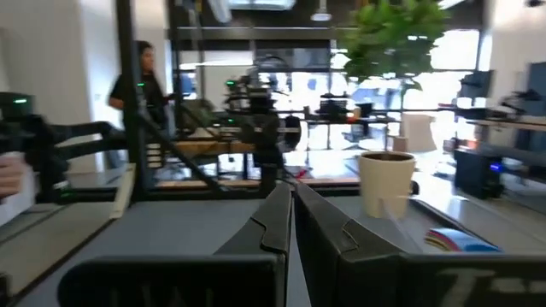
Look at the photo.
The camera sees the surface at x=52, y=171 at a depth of 825 millimeters.
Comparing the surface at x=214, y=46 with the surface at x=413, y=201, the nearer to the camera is the surface at x=413, y=201.
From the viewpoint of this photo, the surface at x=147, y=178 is 827 millimeters away.
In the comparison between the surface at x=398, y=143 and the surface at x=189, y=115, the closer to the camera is the surface at x=189, y=115.
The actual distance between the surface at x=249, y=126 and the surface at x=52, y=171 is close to 667 millimeters.
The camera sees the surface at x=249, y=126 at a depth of 584 millimeters.
